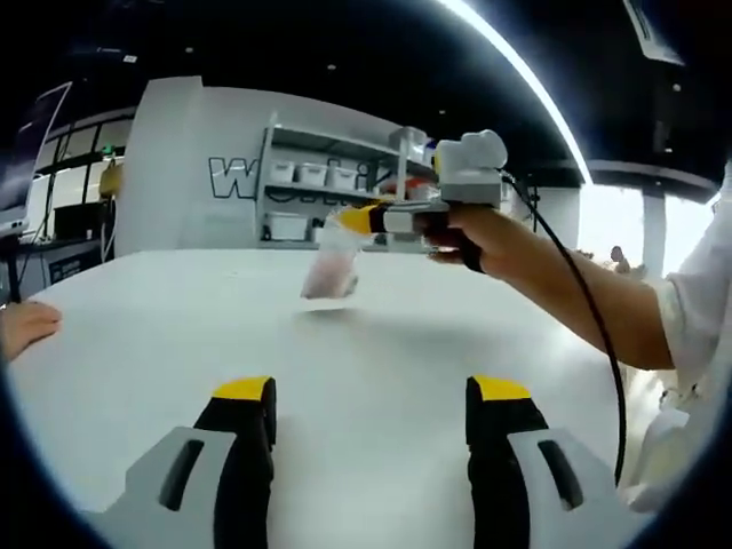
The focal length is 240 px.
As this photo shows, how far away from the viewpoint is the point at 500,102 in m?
2.926

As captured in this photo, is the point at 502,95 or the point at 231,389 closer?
the point at 231,389

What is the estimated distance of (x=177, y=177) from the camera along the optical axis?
8.024ft

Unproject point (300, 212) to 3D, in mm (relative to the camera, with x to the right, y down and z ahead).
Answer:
(-1149, -993, 3719)

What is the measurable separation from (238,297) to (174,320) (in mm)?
122

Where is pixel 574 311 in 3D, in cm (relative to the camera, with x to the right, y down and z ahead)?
(19.7, 3.7, 16.9)

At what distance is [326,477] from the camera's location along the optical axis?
8.1 centimetres

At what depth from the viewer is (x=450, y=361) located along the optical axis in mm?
205

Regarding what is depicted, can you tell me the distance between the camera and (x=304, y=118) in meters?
3.301

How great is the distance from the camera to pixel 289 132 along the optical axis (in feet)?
8.600

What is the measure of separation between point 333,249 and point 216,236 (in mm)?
3532

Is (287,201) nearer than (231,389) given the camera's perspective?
No

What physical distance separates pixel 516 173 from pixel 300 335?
6727mm

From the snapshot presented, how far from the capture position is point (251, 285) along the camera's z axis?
399 millimetres

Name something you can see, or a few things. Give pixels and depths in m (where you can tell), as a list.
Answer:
- small clear plastic resealable bag (333, 265)
- white tabletop (378, 344): 0.234 m

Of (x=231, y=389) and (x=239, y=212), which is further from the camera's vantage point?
(x=239, y=212)

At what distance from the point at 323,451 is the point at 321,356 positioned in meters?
0.105

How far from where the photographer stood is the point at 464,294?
19.25 inches
